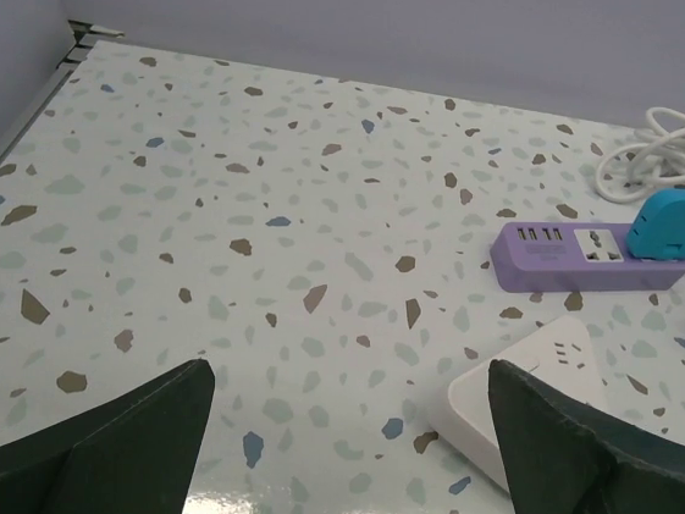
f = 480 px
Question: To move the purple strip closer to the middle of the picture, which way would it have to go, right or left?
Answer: Left.

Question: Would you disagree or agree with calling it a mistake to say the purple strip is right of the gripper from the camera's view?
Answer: Disagree.

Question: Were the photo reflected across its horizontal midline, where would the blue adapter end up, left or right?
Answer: Right.

